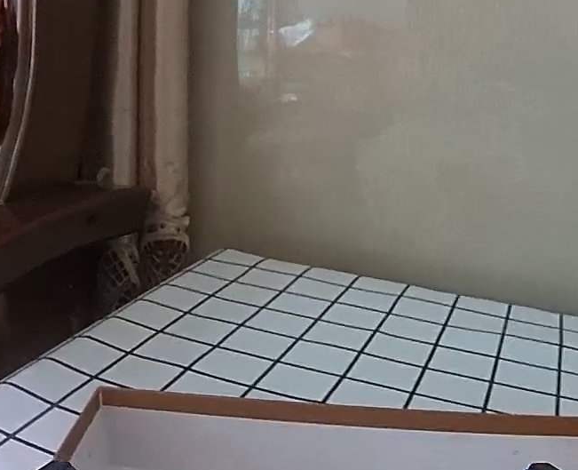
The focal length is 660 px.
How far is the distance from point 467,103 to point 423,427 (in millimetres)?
366

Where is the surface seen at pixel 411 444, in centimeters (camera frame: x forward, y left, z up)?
(30.2, -5.9, -9.9)

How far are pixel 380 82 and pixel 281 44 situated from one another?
0.350 feet

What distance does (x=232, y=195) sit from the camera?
0.70 metres

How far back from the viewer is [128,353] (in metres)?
0.45

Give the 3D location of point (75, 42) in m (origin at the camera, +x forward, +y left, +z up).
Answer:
(0.583, 0.198, 0.183)

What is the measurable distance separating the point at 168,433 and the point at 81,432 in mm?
46

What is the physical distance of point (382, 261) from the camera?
2.126 feet

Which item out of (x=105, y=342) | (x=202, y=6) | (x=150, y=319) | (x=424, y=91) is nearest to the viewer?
(x=105, y=342)

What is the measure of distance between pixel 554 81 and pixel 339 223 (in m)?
0.25

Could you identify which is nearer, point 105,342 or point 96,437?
point 96,437

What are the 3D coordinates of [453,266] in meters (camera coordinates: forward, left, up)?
(0.620, -0.156, -0.029)

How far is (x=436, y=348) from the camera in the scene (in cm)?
47.6

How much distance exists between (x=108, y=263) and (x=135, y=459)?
37.8cm

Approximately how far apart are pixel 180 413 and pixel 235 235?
1.342ft

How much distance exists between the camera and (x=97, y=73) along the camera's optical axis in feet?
2.11

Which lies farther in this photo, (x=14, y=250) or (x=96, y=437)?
(x=14, y=250)

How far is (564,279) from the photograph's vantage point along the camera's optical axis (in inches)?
22.78

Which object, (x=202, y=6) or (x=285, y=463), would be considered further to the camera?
(x=202, y=6)

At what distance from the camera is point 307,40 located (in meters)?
0.63

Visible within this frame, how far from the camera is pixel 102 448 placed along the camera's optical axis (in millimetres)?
299

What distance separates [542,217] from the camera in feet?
1.89

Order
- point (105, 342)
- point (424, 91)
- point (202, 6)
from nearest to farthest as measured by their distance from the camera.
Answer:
point (105, 342) < point (424, 91) < point (202, 6)
